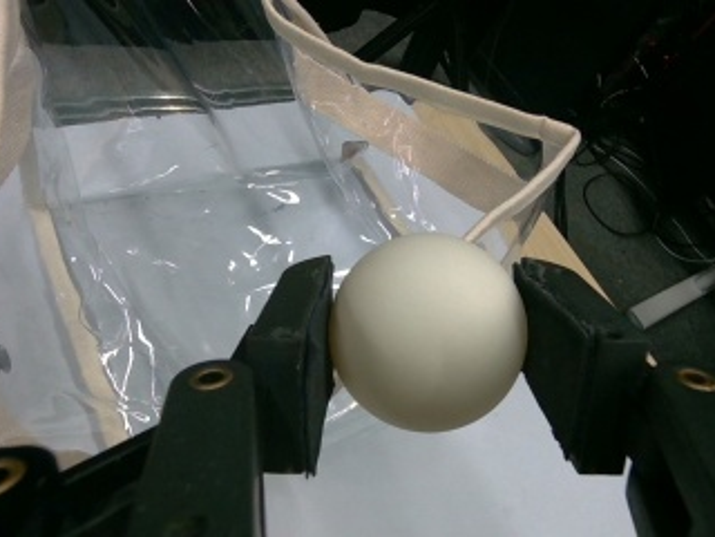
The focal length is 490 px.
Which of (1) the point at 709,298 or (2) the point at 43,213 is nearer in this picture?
(2) the point at 43,213

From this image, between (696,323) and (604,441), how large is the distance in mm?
1642

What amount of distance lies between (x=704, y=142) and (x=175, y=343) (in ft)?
5.173

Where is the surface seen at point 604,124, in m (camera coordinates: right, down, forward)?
(0.903, -0.527, 1.715)

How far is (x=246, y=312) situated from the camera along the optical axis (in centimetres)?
33.2

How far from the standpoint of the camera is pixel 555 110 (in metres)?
1.497

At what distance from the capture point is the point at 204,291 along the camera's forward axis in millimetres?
331

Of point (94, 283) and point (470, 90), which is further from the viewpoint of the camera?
point (470, 90)

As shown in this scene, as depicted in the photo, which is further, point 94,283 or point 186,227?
point 186,227

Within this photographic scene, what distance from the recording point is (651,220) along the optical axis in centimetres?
157.2

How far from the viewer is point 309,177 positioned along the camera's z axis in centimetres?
40.8

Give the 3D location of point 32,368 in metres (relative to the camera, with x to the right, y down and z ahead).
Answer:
(-0.180, 0.055, 0.279)

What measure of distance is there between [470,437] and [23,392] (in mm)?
269

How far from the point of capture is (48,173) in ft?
1.102

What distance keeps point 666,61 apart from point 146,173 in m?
1.762

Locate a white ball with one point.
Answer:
[427,330]

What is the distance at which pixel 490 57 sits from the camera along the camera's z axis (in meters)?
1.453

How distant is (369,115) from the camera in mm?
282
